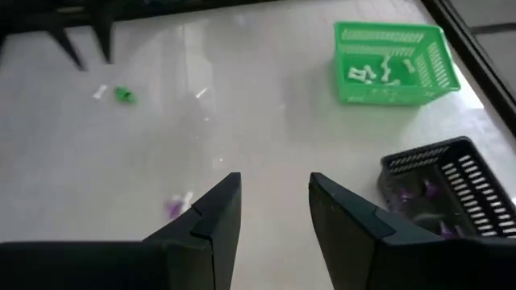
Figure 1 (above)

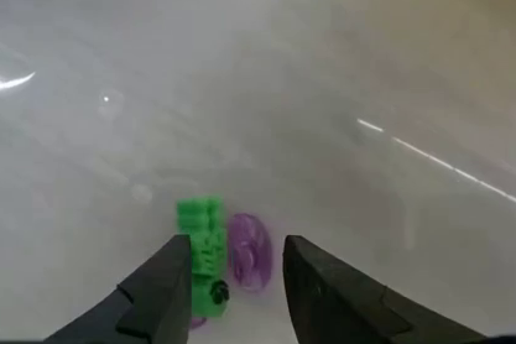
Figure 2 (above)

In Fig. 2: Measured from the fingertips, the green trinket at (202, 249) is 0.5 inches away.
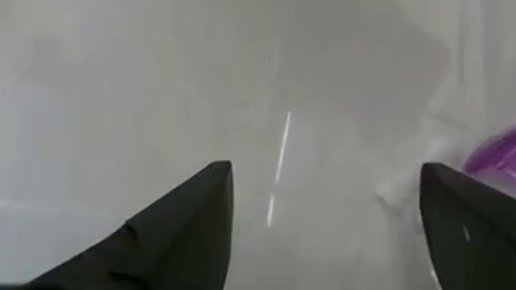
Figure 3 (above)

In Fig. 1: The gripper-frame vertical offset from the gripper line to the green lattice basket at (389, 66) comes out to 1.0 inches up.
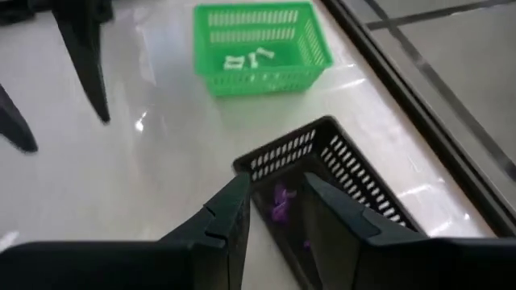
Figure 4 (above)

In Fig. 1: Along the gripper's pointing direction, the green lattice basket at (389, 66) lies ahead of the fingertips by 12.8 inches.
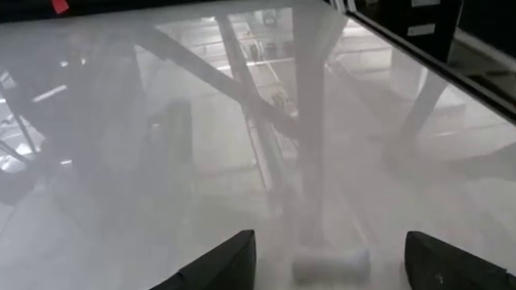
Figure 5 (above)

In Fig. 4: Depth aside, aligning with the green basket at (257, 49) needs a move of 0.4 inches left and 2.0 inches up.
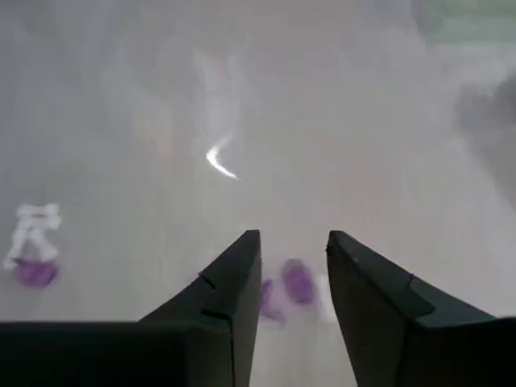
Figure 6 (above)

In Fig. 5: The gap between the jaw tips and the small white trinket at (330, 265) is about 0.3 inches.
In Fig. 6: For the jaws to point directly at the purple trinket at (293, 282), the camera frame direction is down.
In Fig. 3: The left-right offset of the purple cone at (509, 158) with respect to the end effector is 2.0 inches right.
